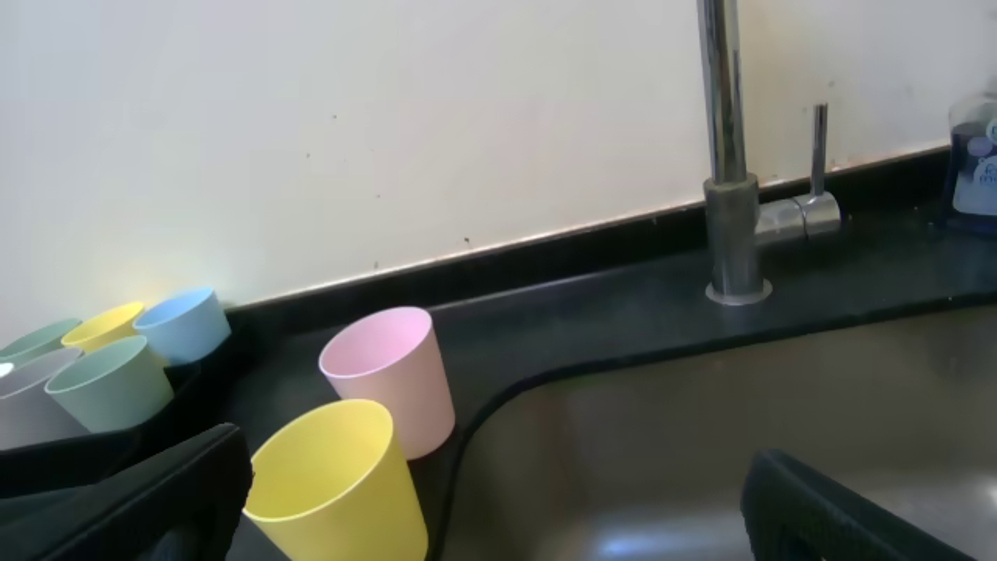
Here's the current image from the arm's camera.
So how far away from us is the faucet at (750,225) in this picture, in cm?
37.9 cm from the camera.

So how far away from us is the pink cup at (376,351) in this picture, in cm?
36.0 cm from the camera.

Which side would I find the faucet at (750,225) on relative to my fingers, left or right?
Right, no doubt.

Which way to the pink cup at (376,351) from the tool tip, left or right?
Left!

